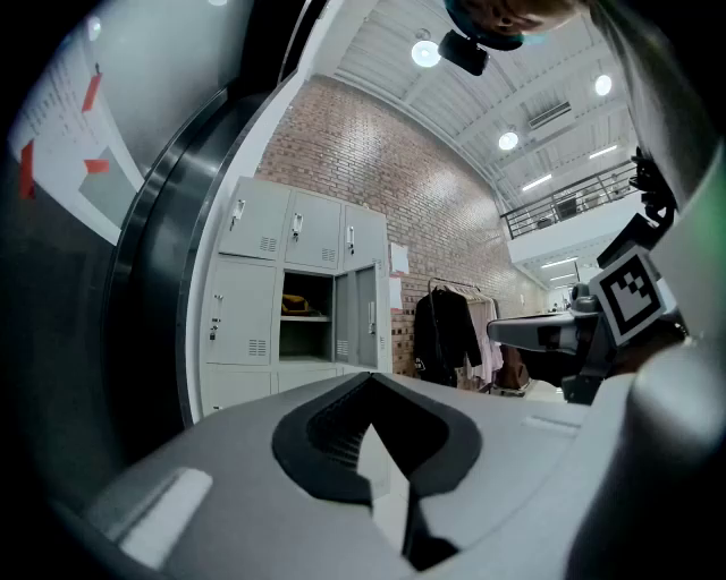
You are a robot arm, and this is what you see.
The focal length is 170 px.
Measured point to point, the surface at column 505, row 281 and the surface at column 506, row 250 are 3.5ft apart.
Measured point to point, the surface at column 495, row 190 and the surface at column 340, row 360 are 21.2ft apart.
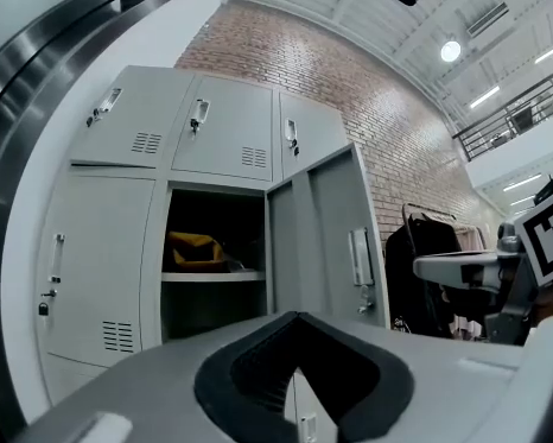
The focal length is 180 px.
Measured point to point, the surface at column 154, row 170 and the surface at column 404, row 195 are 5.8ft apart.
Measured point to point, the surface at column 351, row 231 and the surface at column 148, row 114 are 2.0ft apart.
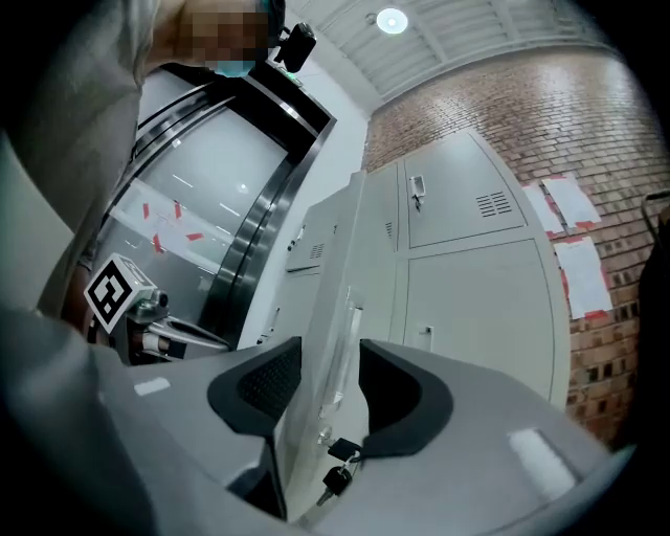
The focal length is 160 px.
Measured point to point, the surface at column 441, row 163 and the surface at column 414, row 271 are 1.2ft apart.
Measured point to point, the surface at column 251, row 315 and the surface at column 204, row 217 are 2.1ft apart.
